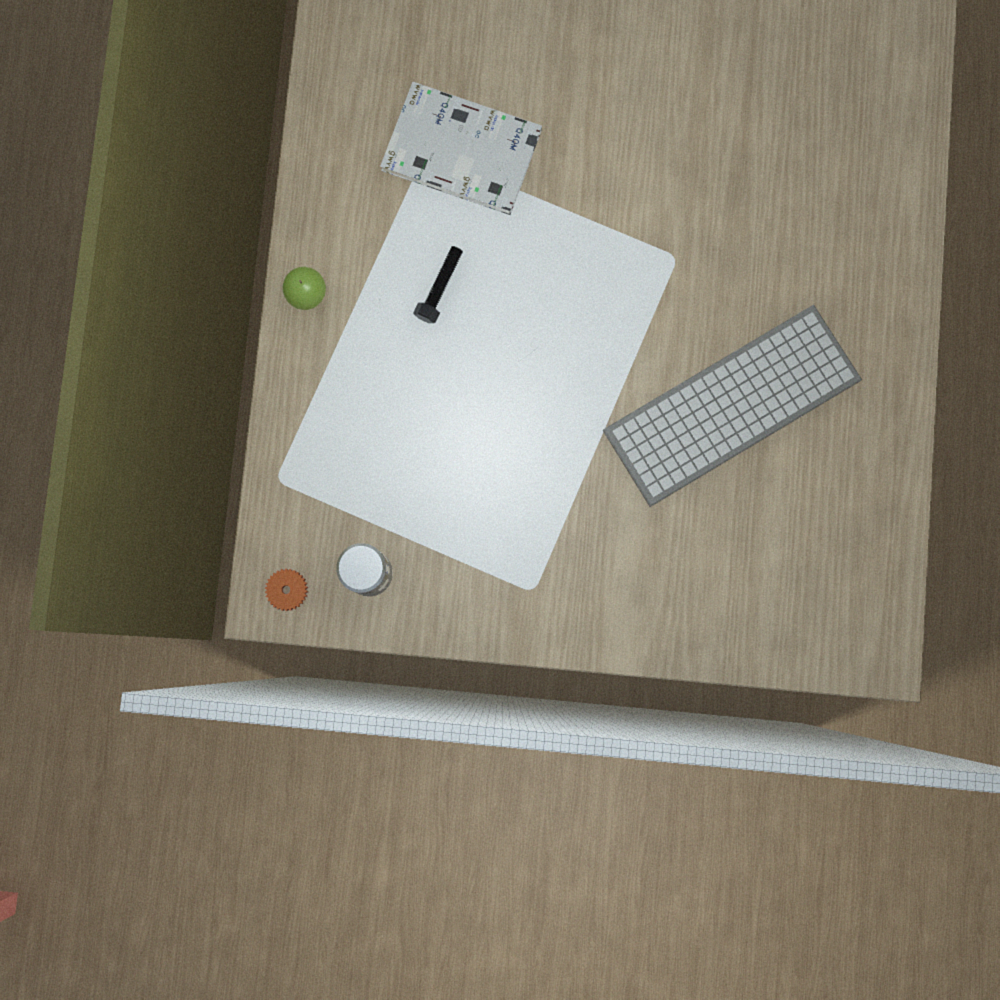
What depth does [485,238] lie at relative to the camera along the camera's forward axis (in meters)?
1.913

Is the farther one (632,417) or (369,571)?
(632,417)

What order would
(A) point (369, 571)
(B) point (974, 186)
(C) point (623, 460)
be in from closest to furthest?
(A) point (369, 571)
(C) point (623, 460)
(B) point (974, 186)

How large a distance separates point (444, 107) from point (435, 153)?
0.235 ft

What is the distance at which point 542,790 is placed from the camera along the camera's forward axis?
8.439 feet

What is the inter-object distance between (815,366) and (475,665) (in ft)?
3.373

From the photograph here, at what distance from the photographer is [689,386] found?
6.132 ft

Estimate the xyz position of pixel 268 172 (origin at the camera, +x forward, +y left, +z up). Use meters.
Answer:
(2.725, 0.484, 0.685)

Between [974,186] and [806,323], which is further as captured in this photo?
[974,186]

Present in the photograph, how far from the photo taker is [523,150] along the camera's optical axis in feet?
6.269

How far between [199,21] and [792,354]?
3.597 feet

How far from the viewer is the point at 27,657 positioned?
260.5cm

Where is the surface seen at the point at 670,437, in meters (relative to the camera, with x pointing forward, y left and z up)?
(1.860, -0.243, 0.089)

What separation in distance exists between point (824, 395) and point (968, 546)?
93.0cm

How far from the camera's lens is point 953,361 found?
267.4cm

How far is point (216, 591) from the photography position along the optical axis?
2.612 metres

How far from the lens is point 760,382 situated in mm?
1870
